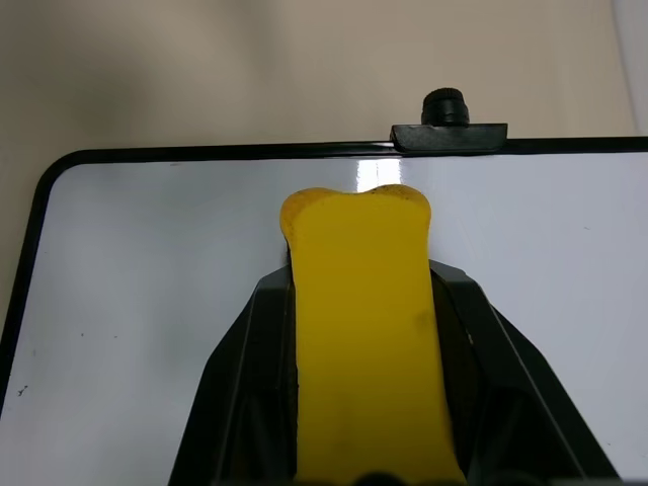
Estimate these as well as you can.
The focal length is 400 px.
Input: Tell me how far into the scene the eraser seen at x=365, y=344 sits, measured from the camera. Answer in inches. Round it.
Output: 3 in
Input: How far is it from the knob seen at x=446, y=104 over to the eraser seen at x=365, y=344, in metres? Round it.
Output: 0.08 m
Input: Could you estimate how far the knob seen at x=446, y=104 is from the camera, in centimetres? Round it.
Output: 12 cm
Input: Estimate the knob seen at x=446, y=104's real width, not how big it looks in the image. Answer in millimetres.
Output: 13 mm
